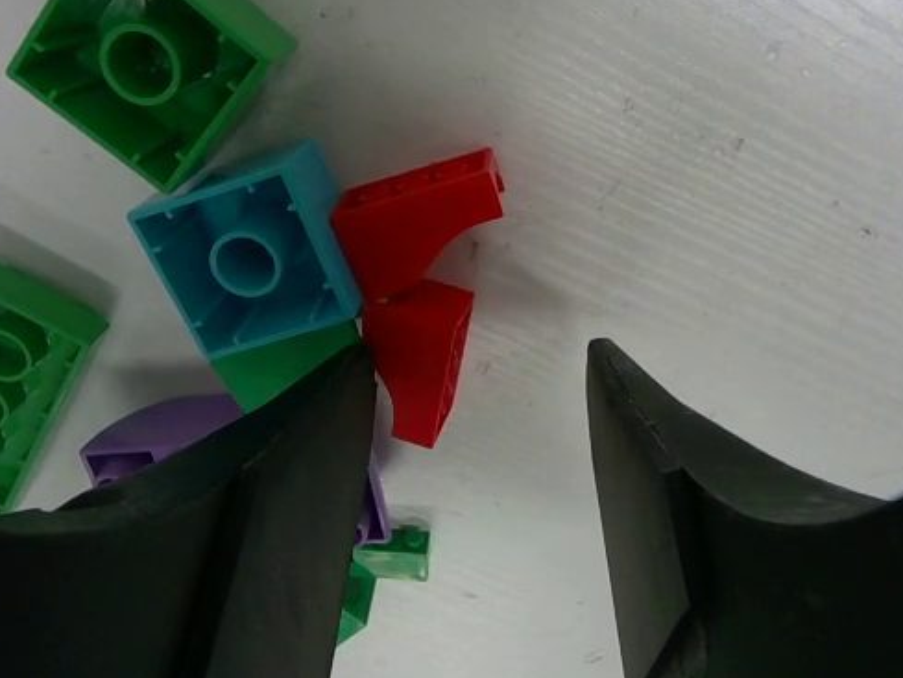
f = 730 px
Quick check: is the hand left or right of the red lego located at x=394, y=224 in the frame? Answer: Right.
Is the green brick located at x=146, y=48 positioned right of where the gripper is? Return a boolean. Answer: False
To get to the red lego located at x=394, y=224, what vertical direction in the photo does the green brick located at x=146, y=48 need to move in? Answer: Down.
